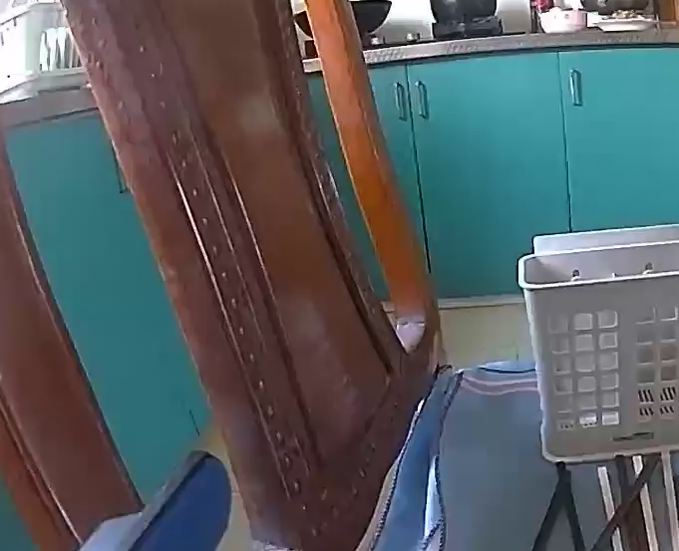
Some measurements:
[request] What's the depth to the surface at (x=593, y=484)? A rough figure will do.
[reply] Looks like 17 in.
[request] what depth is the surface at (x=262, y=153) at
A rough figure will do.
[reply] Approximately 15 in.
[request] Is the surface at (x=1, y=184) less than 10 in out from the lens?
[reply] yep
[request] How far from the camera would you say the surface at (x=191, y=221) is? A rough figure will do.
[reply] I'd say 12 in.
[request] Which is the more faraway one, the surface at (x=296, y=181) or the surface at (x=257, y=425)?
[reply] That's the surface at (x=296, y=181).
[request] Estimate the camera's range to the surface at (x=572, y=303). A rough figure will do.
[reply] Roughly 15 in.
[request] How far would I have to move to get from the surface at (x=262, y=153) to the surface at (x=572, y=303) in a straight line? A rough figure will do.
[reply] ~9 in
